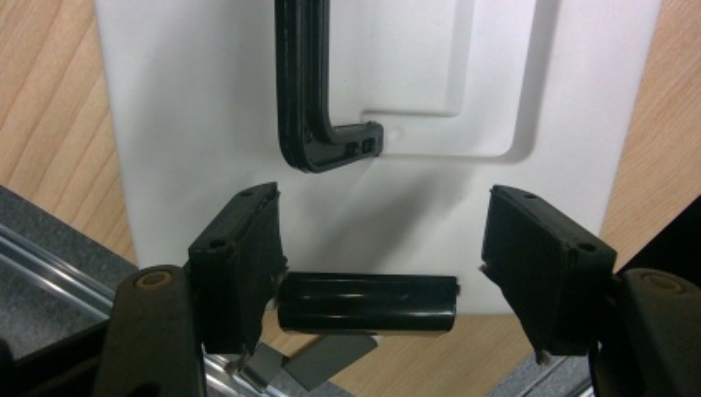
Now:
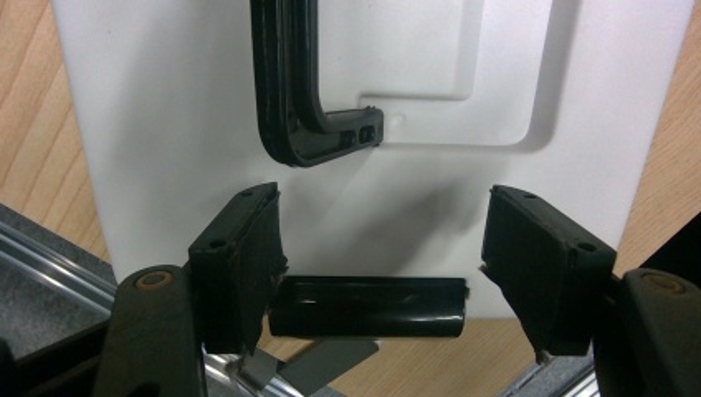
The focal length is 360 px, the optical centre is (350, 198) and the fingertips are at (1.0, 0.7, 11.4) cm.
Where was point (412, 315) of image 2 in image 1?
[408, 310]
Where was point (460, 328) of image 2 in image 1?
[452, 322]
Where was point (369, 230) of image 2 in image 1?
[370, 230]
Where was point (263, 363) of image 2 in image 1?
[267, 359]
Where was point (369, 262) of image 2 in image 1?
[369, 260]
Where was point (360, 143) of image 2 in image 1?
[362, 153]
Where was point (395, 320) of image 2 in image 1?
[393, 315]
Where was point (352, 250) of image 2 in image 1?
[355, 249]
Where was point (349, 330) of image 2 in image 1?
[350, 323]
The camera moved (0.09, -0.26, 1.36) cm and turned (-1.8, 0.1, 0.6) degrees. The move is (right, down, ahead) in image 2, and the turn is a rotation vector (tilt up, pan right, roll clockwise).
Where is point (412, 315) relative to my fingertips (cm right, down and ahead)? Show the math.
Match in image 1: (408, 310)
Lens distortion: small
Corrected for the turn = (408, 310) rotated by (1.8, -0.1, -0.6) degrees = (408, 297)
Parallax in y = 297 - 315 = -18 px
Pixels from centre = 297 - 198 = 99 px
Depth = (focal length * move down - pixels from centre * move ahead) / parallax = (360 * (-0.26) - 99 * 1.36) / (-18) = (-93.6 - 134.64) / (-18) = -228.24 / (-18) = 12.7 cm
Right of the camera = (x - centre x) * depth / focal length = (412 - 350) * 12.7 / 360 = 2.2 cm
Down from the camera = (y - centre y) * depth / focal length = (315 - 198) * 12.7 / 360 = 4.1 cm
Offset = (right, down, depth) - fingertips = (2.2, 4.1, 12.7) - (1.0, 0.7, 11.4) = (1.2, 3.4, 1.3) cm
Is that point where the fingertips would close? no
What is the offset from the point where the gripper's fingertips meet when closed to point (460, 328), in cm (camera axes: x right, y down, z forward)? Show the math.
Match in image 1: (452, 322)
Lens distortion: small
Corrected for the turn = (452, 322) rotated by (1.8, -0.1, -0.6) degrees = (452, 308)
Parallax in y = 308 - 328 = -20 px
Pixels from centre = 308 - 198 = 110 px
Depth = (focal length * move down - pixels from centre * move ahead) / parallax = (360 * (-0.26) - 110 * 1.36) / (-20) = (-93.6 - 149.6) / (-20) = -243.2 / (-20) = 12.2 cm
Right of the camera = (x - centre x) * depth / focal length = (460 - 350) * 12.2 / 360 = 3.7 cm
Down from the camera = (y - centre y) * depth / focal length = (328 - 198) * 12.2 / 360 = 4.4 cm
Offset = (right, down, depth) - fingertips = (3.7, 4.4, 12.2) - (1.0, 0.7, 11.4) = (2.7, 3.7, 0.8) cm
Is that point where the fingertips would close? no
